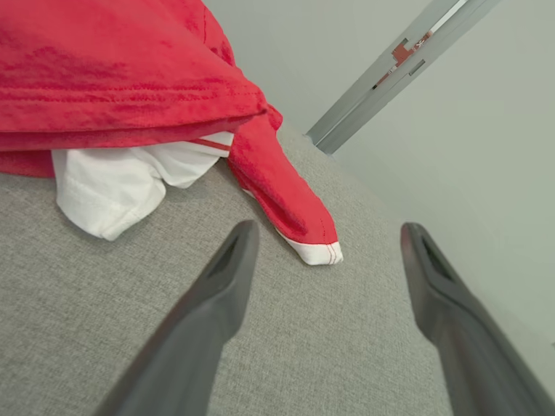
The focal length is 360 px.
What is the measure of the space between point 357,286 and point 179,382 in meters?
0.246

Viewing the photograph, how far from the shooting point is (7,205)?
0.566ft

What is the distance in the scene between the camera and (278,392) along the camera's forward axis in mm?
196

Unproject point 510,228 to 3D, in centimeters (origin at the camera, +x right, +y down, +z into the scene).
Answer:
(55.6, 4.8, 78.8)

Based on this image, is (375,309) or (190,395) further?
(375,309)

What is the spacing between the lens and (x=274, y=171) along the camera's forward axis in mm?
264

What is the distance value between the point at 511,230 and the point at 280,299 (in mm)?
790

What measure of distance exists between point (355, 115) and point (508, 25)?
0.303m

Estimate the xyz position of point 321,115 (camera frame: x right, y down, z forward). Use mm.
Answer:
(90, -188, 716)

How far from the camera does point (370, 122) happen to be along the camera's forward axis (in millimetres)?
706

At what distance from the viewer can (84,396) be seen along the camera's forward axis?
14.7 cm

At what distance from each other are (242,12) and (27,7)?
1.798ft

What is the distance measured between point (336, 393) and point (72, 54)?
227 millimetres

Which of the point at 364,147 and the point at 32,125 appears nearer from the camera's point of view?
the point at 32,125

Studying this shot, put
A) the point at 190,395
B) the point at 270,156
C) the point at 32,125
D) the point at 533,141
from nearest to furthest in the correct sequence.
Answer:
the point at 190,395 < the point at 32,125 < the point at 270,156 < the point at 533,141

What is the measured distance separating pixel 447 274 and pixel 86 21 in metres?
0.182

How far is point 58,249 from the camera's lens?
174 millimetres

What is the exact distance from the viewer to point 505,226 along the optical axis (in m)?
0.788

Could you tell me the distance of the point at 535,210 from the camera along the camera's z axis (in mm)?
751

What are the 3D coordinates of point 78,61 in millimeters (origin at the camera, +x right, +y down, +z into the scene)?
(-84, -62, 160)

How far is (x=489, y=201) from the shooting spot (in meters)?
0.757

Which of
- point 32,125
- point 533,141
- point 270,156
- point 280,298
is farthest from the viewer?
point 533,141

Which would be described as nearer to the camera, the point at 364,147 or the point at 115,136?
the point at 115,136
